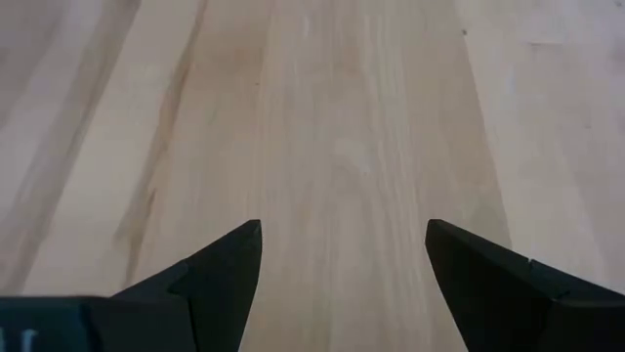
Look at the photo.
(1) How far does pixel (417, 122) sit from pixel (80, 58)? Answer in cm.
Solution: 21.1
(2) Compute the norm of the vector from pixel (1, 282) to pixel (464, 244). Answer in cm.
Solution: 18.7
(3) Find the distance between pixel (380, 166) and pixel (501, 225). Answer in cm.
Solution: 6.8
